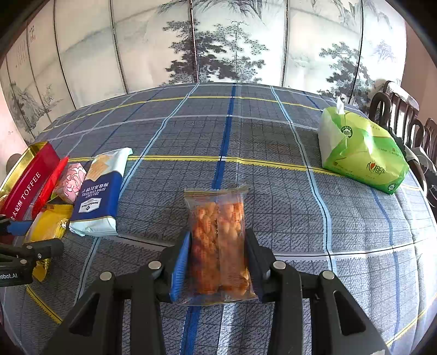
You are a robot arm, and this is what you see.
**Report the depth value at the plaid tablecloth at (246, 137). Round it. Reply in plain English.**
That's 0.22 m.

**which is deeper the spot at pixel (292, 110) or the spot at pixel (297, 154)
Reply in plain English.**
That would be the spot at pixel (292, 110).

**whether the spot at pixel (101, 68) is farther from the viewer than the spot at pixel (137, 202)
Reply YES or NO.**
YES.

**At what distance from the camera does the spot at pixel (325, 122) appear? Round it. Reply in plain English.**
The depth is 0.18 m.

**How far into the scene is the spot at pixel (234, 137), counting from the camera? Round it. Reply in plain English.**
0.22 m.

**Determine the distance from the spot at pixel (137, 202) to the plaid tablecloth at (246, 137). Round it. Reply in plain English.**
Just about 0.16 m.

